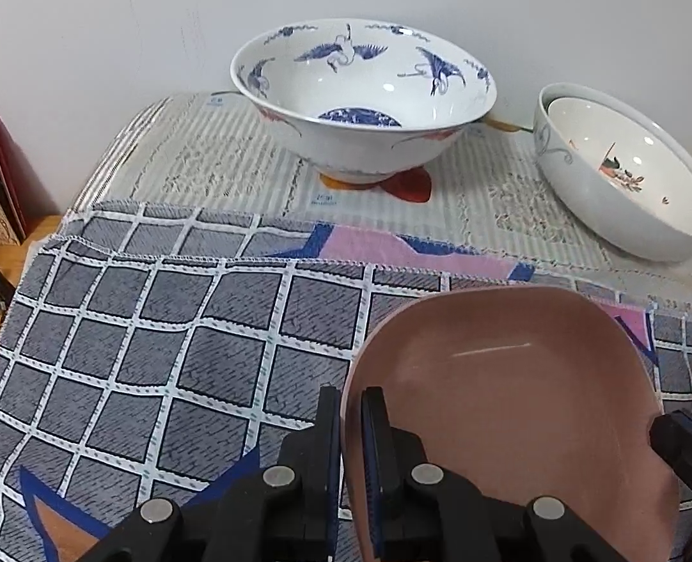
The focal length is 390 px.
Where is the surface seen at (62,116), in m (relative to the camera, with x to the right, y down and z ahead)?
(-0.354, -0.212, 0.367)

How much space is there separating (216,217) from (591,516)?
0.268 m

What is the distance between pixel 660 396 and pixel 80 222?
42.2cm

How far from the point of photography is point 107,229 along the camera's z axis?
238 mm

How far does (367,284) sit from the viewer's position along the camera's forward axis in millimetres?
214

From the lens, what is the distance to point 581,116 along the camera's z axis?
1.004ft

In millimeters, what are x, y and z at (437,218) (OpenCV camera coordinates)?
(63, -43, 266)

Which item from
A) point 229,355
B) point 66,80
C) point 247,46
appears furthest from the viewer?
point 66,80

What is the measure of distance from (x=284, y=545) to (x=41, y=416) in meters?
0.182

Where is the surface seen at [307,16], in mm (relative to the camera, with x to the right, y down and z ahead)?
(-35, -238, 295)

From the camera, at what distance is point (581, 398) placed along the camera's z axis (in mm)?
146

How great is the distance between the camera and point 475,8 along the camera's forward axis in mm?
272

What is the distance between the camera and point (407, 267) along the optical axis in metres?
0.222

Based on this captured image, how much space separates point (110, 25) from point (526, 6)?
398 millimetres

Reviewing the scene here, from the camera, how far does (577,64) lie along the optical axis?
0.293 metres

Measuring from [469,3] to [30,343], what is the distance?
42.2 centimetres

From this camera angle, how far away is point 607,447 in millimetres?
135

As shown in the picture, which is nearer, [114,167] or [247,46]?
[247,46]

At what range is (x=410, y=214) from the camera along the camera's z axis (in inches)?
10.49

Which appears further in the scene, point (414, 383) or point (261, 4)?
point (261, 4)

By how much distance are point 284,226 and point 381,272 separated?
0.072 metres

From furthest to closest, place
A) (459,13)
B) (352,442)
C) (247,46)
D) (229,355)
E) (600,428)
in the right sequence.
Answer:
(459,13)
(247,46)
(229,355)
(600,428)
(352,442)

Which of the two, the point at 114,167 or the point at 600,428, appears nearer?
the point at 600,428
